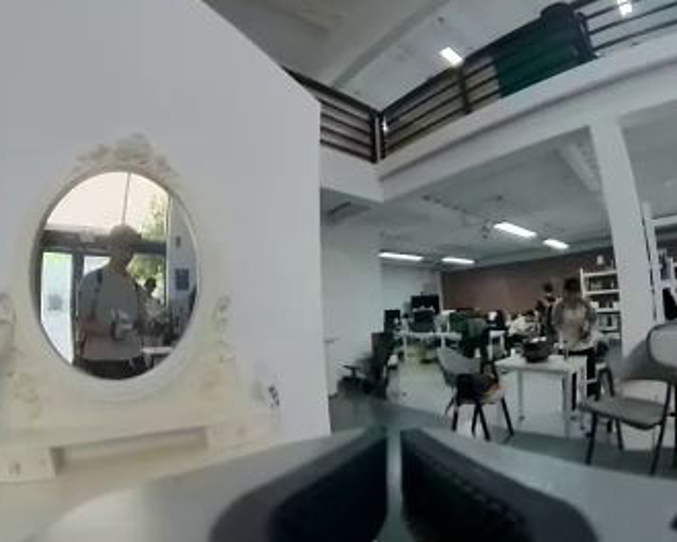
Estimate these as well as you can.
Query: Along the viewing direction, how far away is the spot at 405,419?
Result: The spot at 405,419 sits about 9.4 ft away.
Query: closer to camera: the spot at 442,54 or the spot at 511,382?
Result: It looks like the spot at 511,382 is nearer.
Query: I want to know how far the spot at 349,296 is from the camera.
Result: The depth is 14.9 ft.
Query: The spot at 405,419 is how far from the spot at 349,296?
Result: Somewhere around 6.8 ft.
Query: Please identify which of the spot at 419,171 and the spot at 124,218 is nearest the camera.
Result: Going with the spot at 124,218.
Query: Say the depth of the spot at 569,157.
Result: Roughly 7.5 ft.
